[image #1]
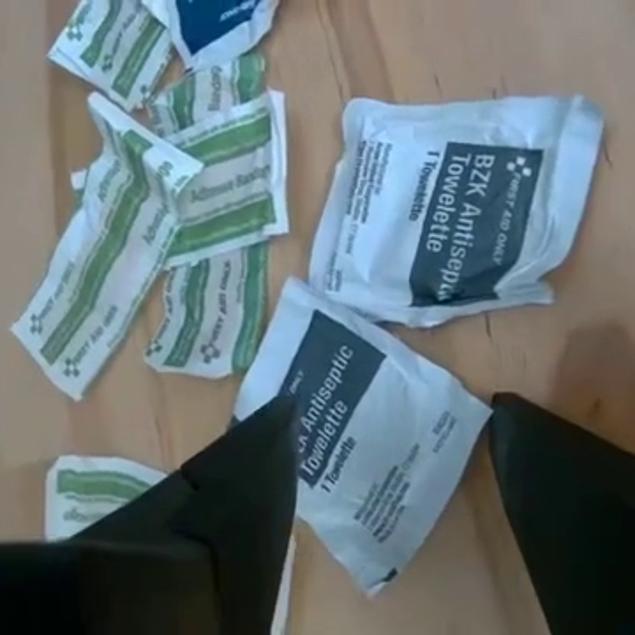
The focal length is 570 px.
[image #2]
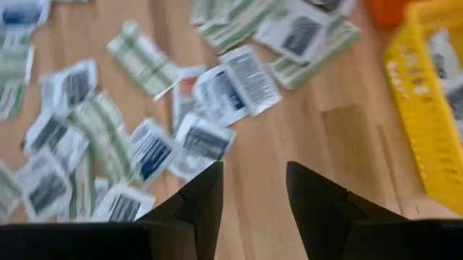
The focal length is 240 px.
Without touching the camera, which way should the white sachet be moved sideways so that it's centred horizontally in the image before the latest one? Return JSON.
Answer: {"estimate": "left"}
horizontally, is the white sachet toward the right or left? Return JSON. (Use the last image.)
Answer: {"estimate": "left"}
